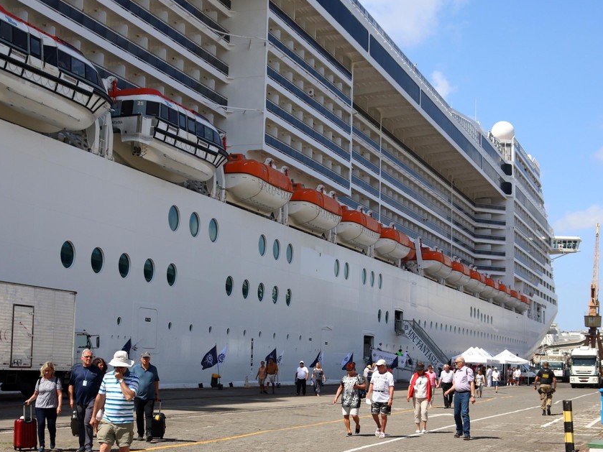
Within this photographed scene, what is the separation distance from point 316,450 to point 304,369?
16844 millimetres

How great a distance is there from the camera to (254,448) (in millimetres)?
13458

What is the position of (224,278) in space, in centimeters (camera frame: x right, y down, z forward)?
(-283, 193, 3123)

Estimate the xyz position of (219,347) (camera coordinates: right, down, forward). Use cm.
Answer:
(-297, 441, 3073)

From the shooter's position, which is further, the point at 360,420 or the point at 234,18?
the point at 234,18

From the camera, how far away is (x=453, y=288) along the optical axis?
66464 millimetres

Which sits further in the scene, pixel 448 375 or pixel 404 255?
pixel 404 255

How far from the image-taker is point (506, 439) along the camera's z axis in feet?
51.7

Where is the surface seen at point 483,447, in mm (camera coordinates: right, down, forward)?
(3048, 3710, 14137)

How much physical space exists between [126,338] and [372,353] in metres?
18.3

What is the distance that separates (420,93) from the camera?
56752 millimetres

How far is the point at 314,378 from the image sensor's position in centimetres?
3121

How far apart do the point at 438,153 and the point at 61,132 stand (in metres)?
46.0

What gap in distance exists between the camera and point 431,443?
49.0 ft

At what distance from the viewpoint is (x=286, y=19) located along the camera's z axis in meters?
39.0

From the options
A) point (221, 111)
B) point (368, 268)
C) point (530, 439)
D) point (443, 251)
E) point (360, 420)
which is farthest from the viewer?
point (443, 251)

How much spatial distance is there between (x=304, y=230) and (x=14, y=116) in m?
18.8

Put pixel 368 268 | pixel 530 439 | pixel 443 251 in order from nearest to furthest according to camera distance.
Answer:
pixel 530 439, pixel 368 268, pixel 443 251

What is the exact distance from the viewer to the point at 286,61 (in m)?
37.9

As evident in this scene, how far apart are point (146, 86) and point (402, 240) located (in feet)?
79.3

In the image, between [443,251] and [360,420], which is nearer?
[360,420]

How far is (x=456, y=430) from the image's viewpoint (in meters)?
16.3

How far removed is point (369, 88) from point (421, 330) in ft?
50.0
